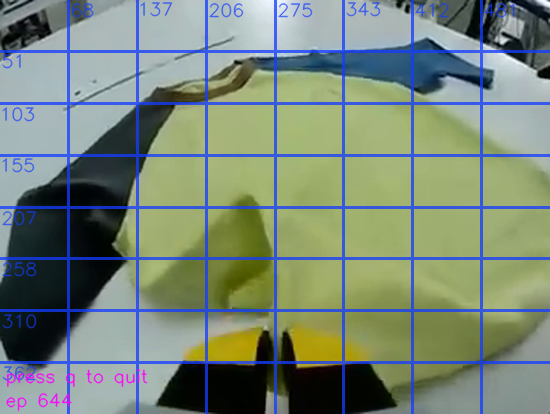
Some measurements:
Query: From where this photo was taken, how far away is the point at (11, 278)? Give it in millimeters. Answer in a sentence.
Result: It's about 168 millimetres away.
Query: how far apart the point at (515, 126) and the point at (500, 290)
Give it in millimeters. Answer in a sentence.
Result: I get 252 millimetres.
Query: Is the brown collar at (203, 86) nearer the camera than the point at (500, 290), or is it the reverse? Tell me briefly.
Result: Looks like the point at (500, 290).
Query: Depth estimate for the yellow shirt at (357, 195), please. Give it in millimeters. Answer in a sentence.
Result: It's roughly 241 millimetres from the lens.
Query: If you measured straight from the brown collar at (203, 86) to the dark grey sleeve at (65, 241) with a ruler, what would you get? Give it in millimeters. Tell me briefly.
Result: About 232 millimetres, straight-line.
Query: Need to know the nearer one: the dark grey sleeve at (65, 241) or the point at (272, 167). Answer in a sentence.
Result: The dark grey sleeve at (65, 241) is closest.
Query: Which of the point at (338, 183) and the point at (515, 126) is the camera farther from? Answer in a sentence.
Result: The point at (515, 126) lies farther out.
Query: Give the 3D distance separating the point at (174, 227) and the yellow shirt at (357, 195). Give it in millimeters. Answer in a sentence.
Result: My estimate is 136 millimetres.
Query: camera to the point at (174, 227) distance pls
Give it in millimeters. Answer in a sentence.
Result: It's roughly 219 millimetres from the lens.
